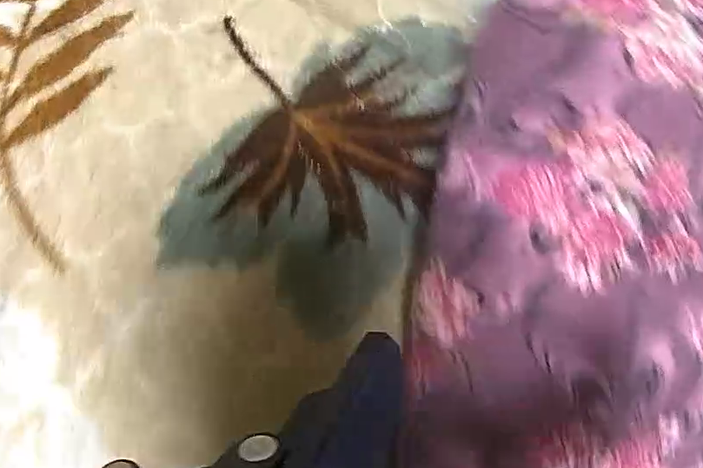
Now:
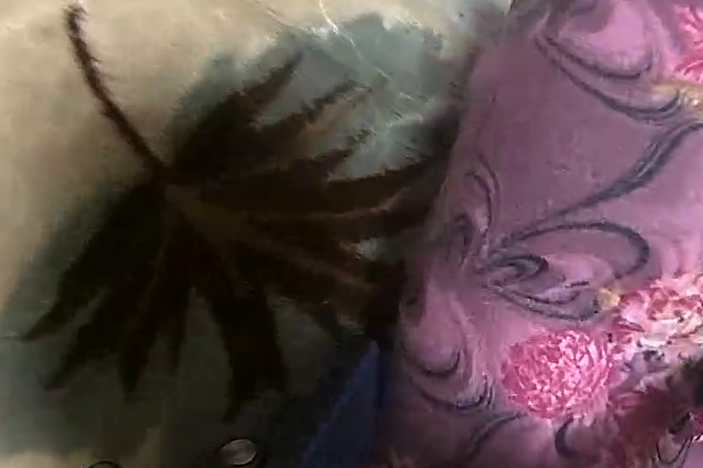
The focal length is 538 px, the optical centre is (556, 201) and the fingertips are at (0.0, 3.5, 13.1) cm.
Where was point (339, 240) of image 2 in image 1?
[401, 148]
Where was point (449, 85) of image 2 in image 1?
[470, 59]
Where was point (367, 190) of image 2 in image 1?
[417, 122]
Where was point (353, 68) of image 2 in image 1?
[404, 49]
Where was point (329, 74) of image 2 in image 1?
[389, 53]
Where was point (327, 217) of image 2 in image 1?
[392, 134]
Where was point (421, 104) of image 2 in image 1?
[451, 70]
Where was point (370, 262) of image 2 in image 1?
[420, 165]
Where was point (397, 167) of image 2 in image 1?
[437, 108]
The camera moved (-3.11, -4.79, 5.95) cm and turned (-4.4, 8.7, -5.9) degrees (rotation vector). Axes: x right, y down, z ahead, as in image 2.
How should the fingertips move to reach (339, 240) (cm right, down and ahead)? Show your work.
Same point in image 1: (401, 148)
Lens distortion: small
Without the rotation = (401, 148) rotated by (4.4, -8.7, 5.9) degrees = (314, 80)
Shift in y = 80 - 240 = -160 px
Pixels from centre = 80 - 201 = -121 px
Depth = (focal length * move down - pixels from centre * move ahead) / shift = (538 * (-4.79) - (-121) * 5.95) / (-160) = (-2577.02 - (-719.95)) / (-160) = -1857.07 / (-160) = 11.6 cm
Right of the camera ≈ -5.0 cm
Down from the camera ≈ 0.9 cm
Offset = (right, down, depth) - fingertips = (-5.0, 0.9, 11.6) - (0.0, 3.5, 13.1) = (-5.0, -2.6, -1.5) cm
Between the fingers? no
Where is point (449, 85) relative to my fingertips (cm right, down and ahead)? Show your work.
Same point in image 1: (470, 59)
Lens distortion: small
Without the rotation = (470, 59) rotated by (4.4, -8.7, 5.9) degrees = (399, -5)
Shift in y = -5 - 85 = -90 px
Pixels from centre = -5 - 201 = -206 px
Depth = (focal length * move down - pixels from centre * move ahead) / shift = (538 * (-4.79) - (-206) * 5.95) / (-90) = (-2577.02 - (-1225.7)) / (-90) = -1351.32 / (-90) = 15.0 cm
Right of the camera = (x - centre x) * depth / focal length = (449 - 556) * 15.0 / 538 = -3.0 cm
Down from the camera = (y - centre y) * depth / focal length = (85 - 201) * 15.0 / 538 = -3.2 cm
Offset = (right, down, depth) - fingertips = (-3.0, -3.2, 15.0) - (0.0, 3.5, 13.1) = (-3.0, -6.7, 1.9) cm
Between the fingers? no
